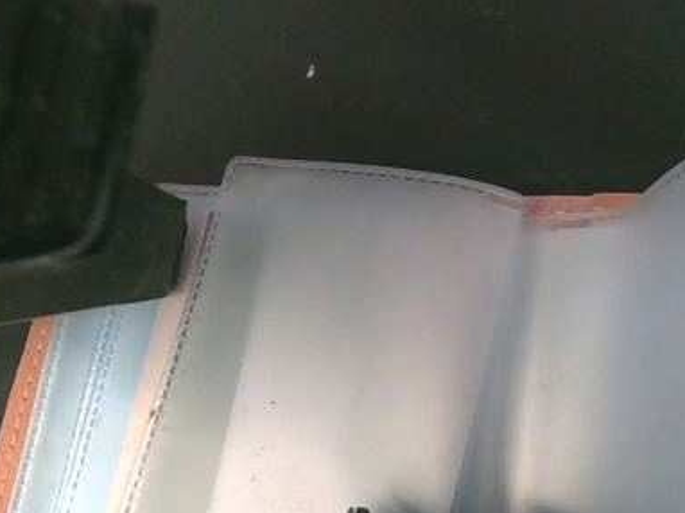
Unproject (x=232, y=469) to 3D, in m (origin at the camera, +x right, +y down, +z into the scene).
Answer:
(-0.016, 0.032, 0.105)

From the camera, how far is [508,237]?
104mm

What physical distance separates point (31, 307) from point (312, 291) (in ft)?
0.143

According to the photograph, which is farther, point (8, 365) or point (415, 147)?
point (8, 365)

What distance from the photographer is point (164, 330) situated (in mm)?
118

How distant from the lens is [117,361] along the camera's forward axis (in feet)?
0.392

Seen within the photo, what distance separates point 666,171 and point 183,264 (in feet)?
0.261

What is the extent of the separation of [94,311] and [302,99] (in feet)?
0.182

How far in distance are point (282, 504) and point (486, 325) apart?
0.039m

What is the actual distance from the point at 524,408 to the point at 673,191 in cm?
3.7

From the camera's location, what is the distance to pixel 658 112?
111 mm

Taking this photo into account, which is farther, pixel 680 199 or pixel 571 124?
pixel 571 124

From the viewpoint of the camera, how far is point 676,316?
0.281ft

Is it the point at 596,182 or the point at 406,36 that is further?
the point at 406,36

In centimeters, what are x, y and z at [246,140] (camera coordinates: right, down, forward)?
(-1.8, -2.2, 14.2)

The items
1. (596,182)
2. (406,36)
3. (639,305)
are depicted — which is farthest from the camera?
(406,36)

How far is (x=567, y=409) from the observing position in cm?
9.2

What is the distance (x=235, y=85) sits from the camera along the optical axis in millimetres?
148

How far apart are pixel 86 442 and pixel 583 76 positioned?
4.06 inches

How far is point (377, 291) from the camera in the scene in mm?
105

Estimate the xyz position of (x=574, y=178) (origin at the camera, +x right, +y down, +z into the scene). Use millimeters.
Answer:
(38, -13, 113)

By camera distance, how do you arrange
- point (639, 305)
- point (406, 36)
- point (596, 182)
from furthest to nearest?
point (406, 36)
point (596, 182)
point (639, 305)

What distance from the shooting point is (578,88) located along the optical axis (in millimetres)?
118
